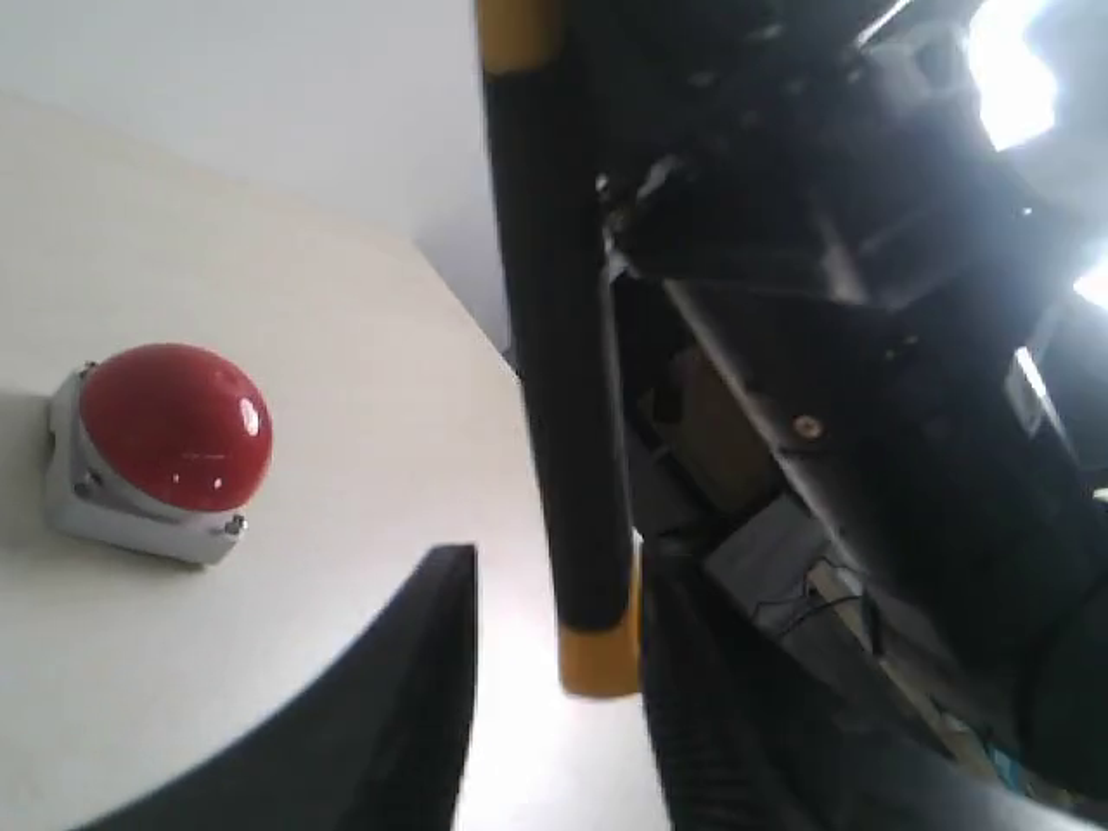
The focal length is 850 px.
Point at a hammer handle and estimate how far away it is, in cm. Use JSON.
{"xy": [551, 348], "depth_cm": 10.6}
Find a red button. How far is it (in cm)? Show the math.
Pixel: (173, 425)
Edges: (131, 550), (181, 343)
Apparent size = √((181 - 131)² + (550 - 343)²) = 213 px
Actual size ≈ 9.6 cm
Depth = focal length × actual size / apparent size = 850 × 9.6 / 213 = 38.3 cm
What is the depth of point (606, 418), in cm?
11.6
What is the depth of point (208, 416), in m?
0.39
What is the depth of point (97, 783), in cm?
30.5
